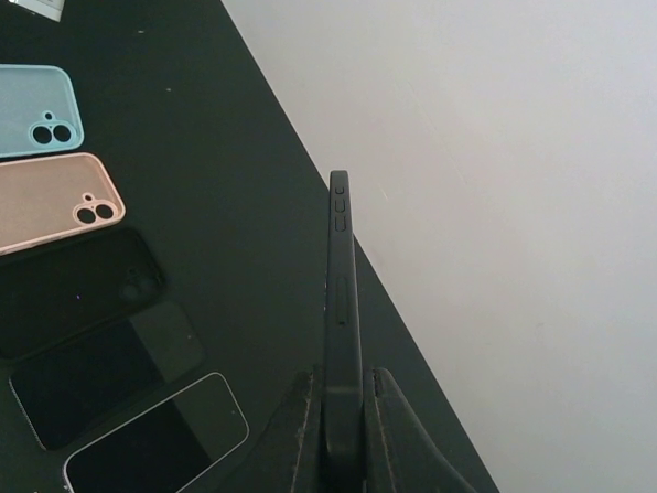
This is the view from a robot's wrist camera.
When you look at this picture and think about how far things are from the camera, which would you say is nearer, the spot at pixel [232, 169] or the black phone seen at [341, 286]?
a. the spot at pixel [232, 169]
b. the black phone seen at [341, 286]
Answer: b
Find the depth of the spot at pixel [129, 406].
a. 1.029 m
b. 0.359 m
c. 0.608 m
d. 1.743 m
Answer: b
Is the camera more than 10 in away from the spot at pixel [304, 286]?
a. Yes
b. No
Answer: a
